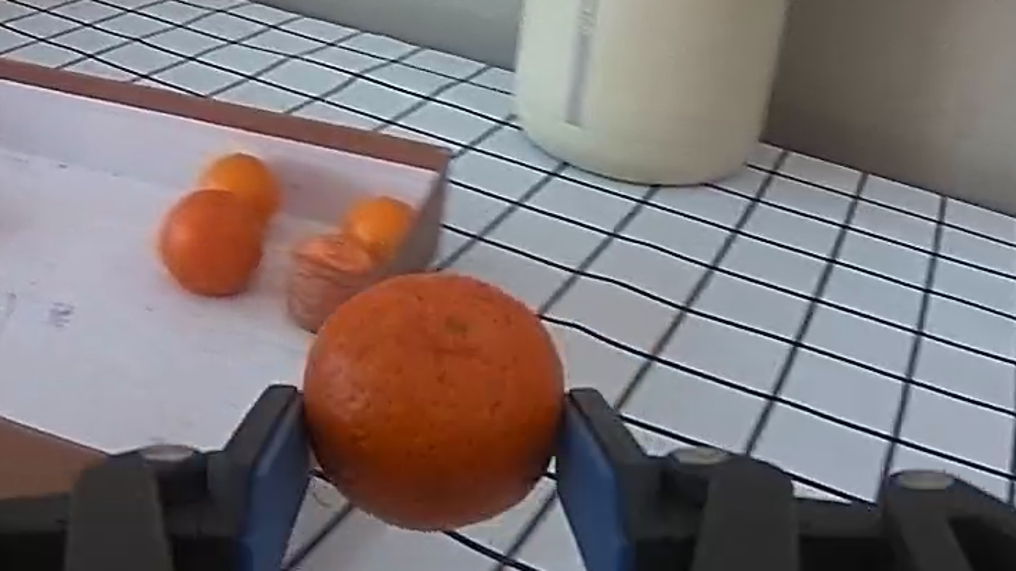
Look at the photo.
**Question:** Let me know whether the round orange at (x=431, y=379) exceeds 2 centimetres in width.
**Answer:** Yes.

